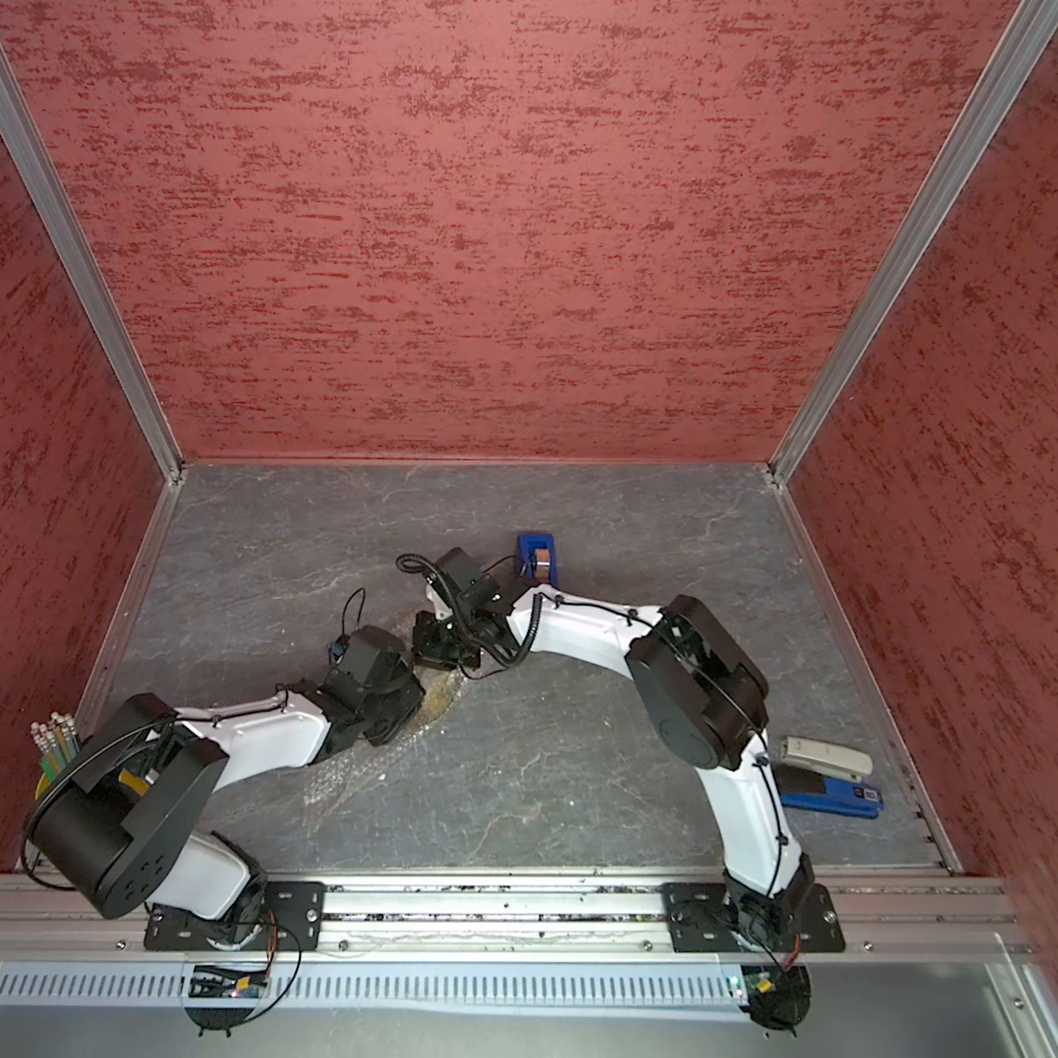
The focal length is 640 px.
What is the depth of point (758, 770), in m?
0.59
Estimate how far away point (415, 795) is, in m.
0.85
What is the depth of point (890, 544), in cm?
97.3
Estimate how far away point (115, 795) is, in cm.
46.7
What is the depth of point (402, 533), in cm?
113.0
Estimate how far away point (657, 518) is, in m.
1.16
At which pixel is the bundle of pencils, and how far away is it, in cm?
(57, 739), 71.8 cm
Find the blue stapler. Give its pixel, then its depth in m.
(840, 797), 0.819 m
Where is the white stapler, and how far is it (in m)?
(843, 762), 0.843 m
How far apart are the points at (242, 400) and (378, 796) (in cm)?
72.2
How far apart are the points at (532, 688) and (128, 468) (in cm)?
78.7
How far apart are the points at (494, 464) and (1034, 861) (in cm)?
92.8
